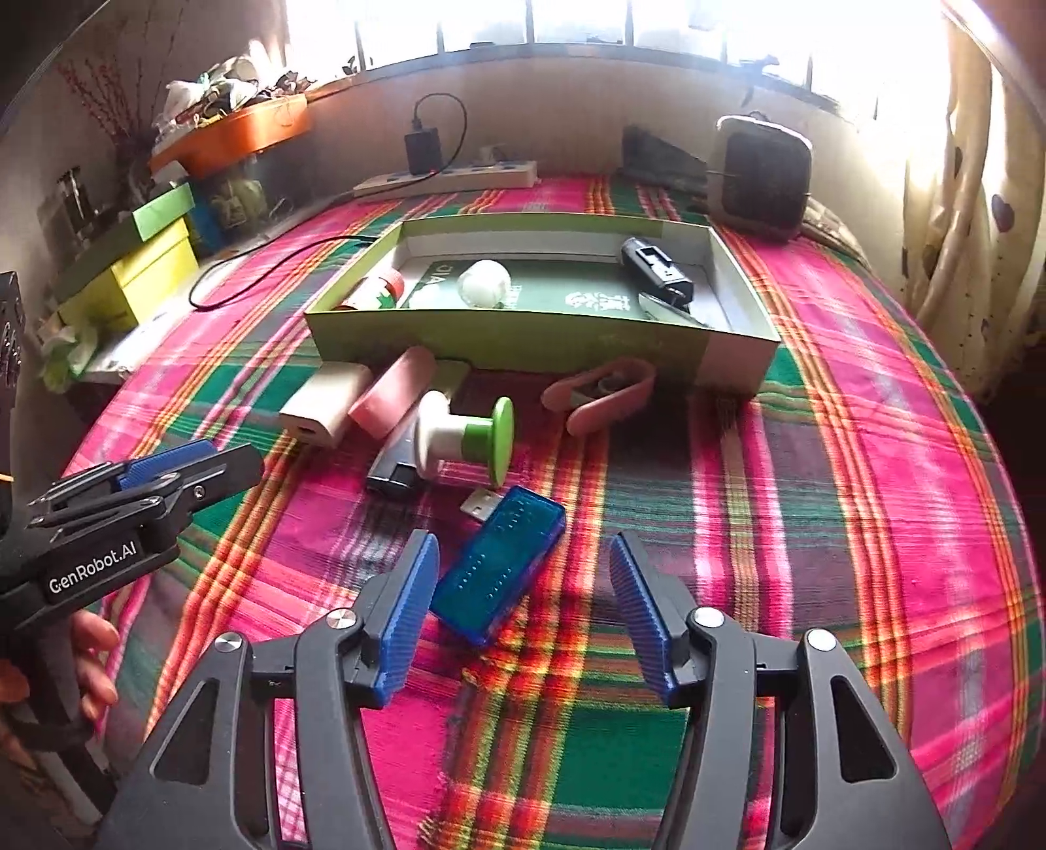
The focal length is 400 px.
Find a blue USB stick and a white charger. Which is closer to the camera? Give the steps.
Blue USB stick: at (501, 569), depth: about 11.8 cm
White charger: at (327, 403), depth: about 16.5 cm
Compare the depths: 11.8 < 16.5
Closer to the camera: blue USB stick
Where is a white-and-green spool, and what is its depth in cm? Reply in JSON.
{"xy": [461, 439], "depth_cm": 14.2}
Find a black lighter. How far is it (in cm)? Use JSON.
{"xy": [393, 475], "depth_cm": 15.0}
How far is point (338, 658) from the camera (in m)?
0.063
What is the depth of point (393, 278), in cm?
22.1
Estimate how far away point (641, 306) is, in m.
0.230
